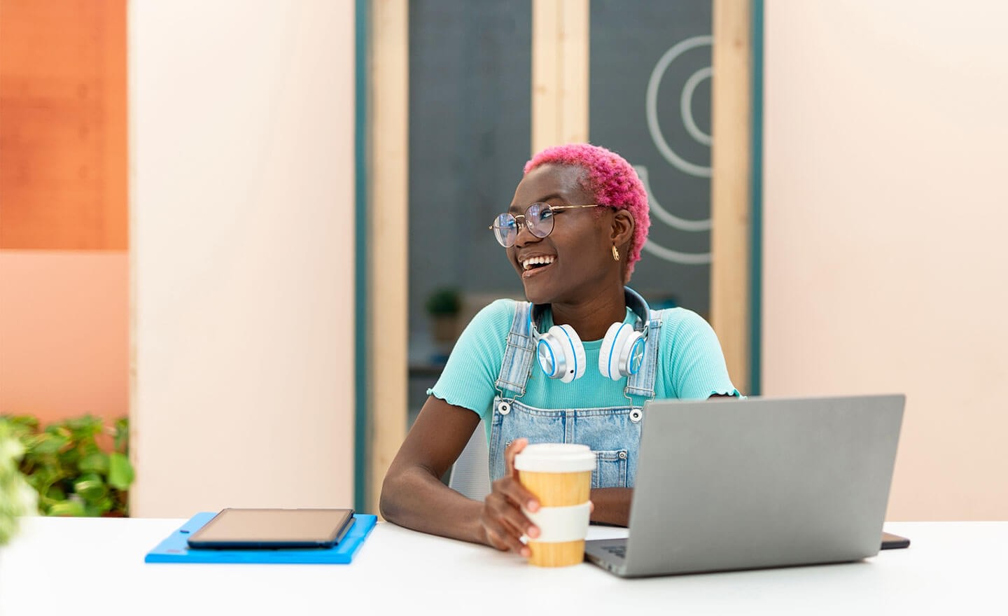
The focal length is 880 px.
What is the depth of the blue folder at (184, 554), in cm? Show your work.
Opposite edges: (166, 537), (365, 539)
True size ≈ 25.2 cm
Size in pixels = √((365 - 166)² + (539 - 537)²) = 199 px
Distance = focal length · true size / size in pixels = 880 · 25.2 / 199 = 111.4 cm
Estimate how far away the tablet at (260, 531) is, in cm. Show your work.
Opposite edges: (198, 529), (349, 528)
True size ≈ 20.5 cm
Size in pixels = √((349 - 198)² + (529 - 528)²) = 151 px
Distance = focal length · true size / size in pixels = 880 · 20.5 / 151 = 119.5 cm
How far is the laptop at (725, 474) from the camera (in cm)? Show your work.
Opposite edges: (586, 545), (882, 532)
True size ≈ 33.7 cm
Size in pixels = √((882 - 586)² + (545 - 532)²) = 296 px
Distance = focal length · true size / size in pixels = 880 · 33.7 / 296 = 100.2 cm
